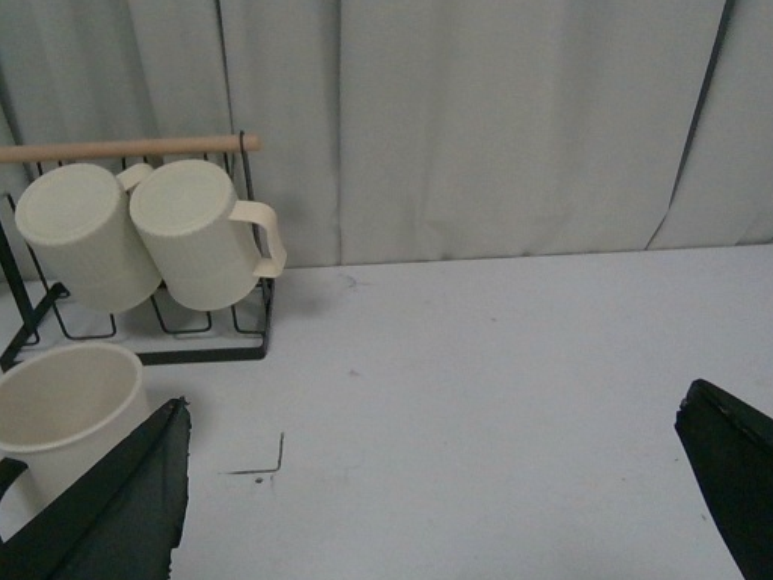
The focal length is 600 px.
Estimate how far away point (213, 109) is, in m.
0.521
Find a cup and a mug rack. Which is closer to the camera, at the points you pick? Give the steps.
Cup: at (190, 221), depth: about 42.0 cm
Mug rack: at (198, 346), depth: about 53.3 cm
Depths: 42.0 < 53.3
Closer: cup
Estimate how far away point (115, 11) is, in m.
0.482
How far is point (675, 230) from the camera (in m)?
0.643
